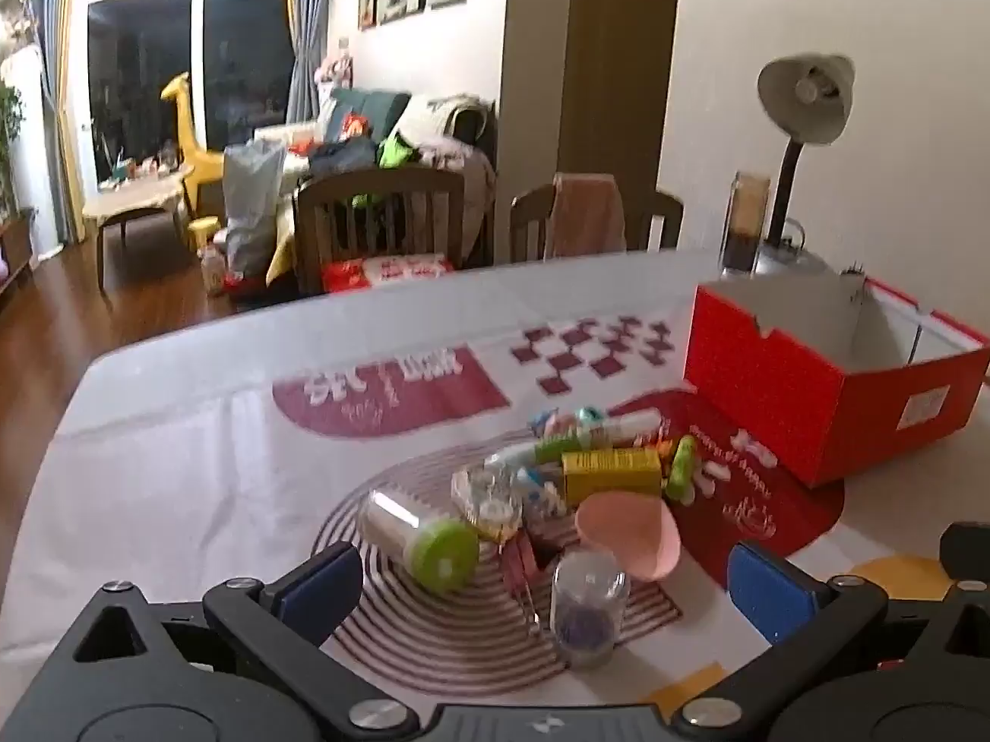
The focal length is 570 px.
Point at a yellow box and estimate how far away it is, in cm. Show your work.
Location: (592, 472)
Opposite edges: (564, 480), (661, 470)
Apparent size = √((661 − 564)² + (480 − 470)²) = 98 px
True size ≈ 7.1 cm
Depth = focal length × true size ÷ apparent size = 570 × 7.1 ÷ 98 = 41.3 cm
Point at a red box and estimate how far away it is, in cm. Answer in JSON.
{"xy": [837, 372], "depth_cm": 38.7}
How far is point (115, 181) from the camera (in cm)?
289.4
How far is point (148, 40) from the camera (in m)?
2.932
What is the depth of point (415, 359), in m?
0.597
